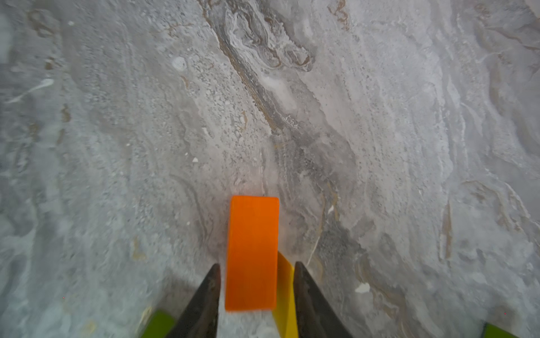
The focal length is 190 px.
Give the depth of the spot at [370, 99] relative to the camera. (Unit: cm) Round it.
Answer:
17 centimeters
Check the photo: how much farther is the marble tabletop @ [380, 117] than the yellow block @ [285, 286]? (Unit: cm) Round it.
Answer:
6 centimeters
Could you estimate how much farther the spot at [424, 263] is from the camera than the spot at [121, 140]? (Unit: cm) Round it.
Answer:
3 centimeters
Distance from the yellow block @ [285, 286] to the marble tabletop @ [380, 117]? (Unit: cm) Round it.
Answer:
15 centimeters
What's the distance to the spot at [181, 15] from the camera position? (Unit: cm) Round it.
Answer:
15 centimeters
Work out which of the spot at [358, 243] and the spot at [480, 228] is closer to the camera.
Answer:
the spot at [358, 243]
